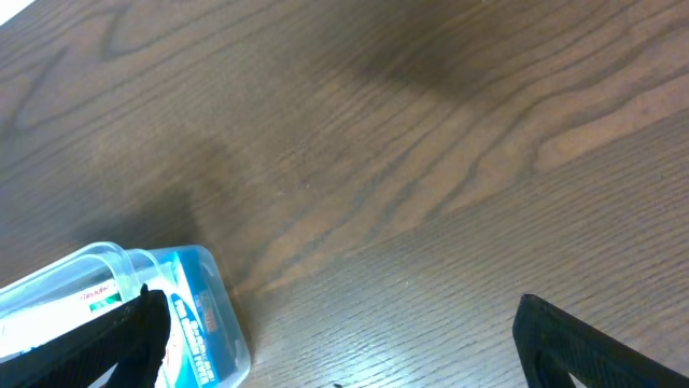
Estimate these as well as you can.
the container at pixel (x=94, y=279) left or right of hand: left
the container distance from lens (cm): 21.6
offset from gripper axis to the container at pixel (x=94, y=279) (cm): left: 15.5 and down: 6.8
